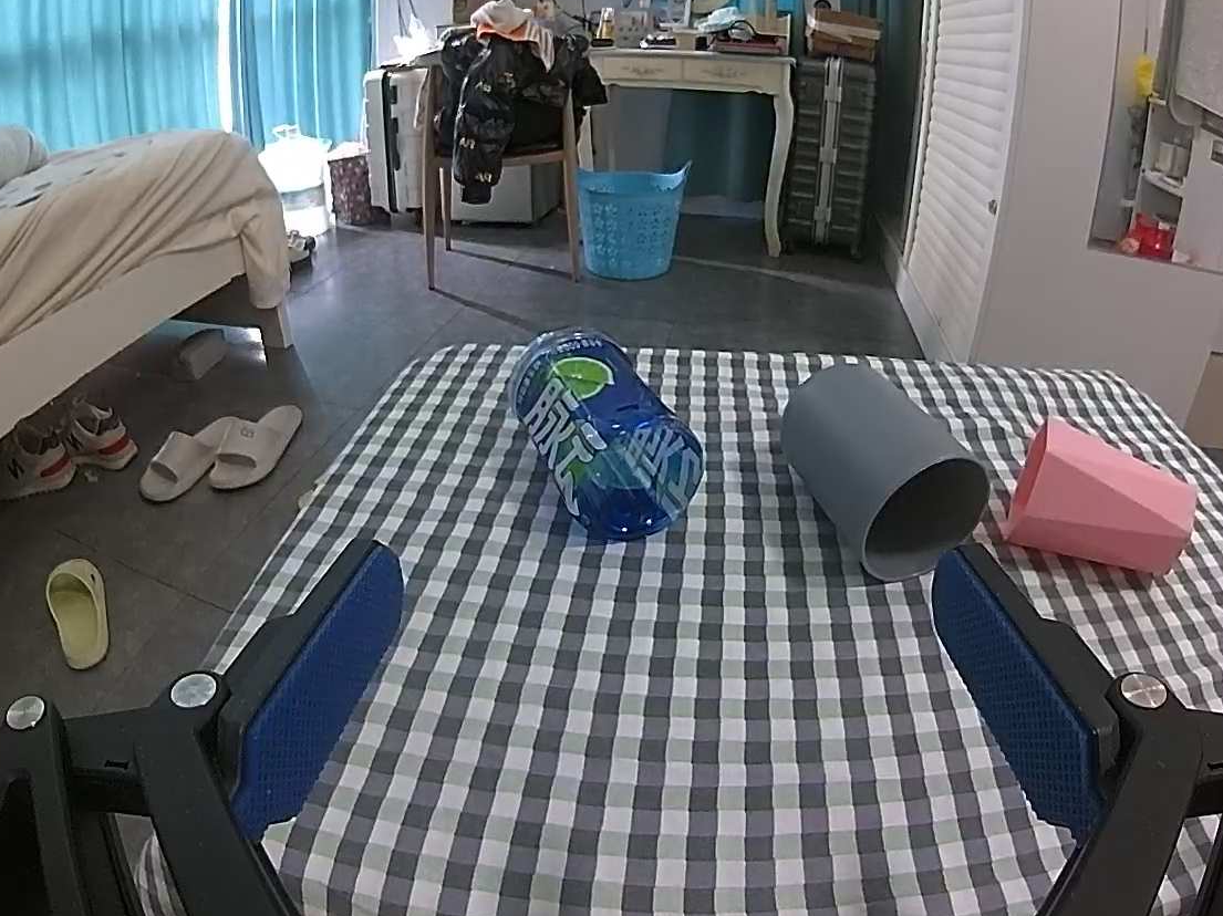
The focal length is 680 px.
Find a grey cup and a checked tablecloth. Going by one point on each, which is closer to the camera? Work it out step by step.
Grey cup: pixel (885, 472), depth ≈ 27.9 cm
Checked tablecloth: pixel (670, 708), depth ≈ 23.3 cm
Depths: 23.3 < 27.9
Closer to the camera: checked tablecloth
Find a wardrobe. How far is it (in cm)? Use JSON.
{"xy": [980, 44], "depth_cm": 128.7}
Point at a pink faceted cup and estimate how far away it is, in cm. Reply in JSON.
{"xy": [1101, 498], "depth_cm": 27.7}
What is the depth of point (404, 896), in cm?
15.2
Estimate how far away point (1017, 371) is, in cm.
48.7
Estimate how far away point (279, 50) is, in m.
2.862
